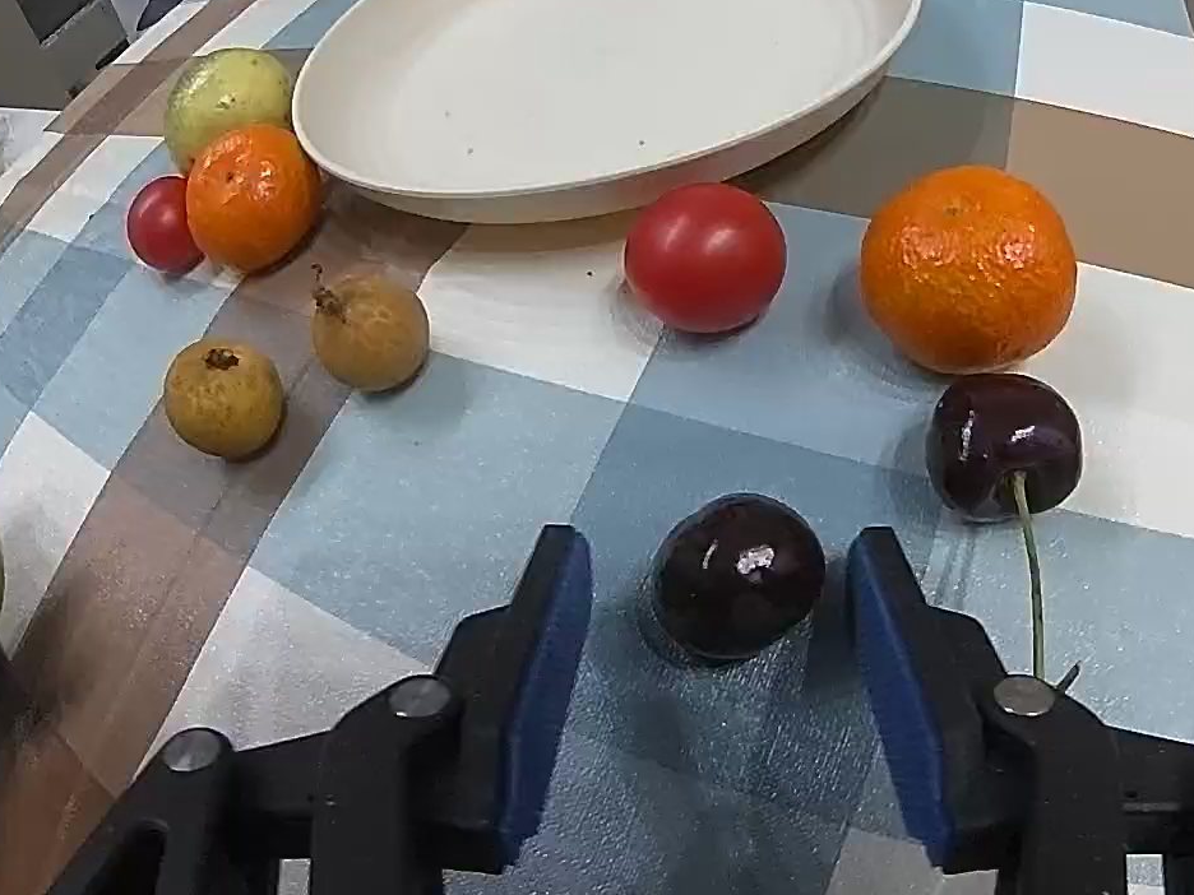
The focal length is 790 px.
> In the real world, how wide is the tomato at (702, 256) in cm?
Around 3.1 centimetres, I'd say.
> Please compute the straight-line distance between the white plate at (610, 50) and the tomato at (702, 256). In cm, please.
~12.6 centimetres
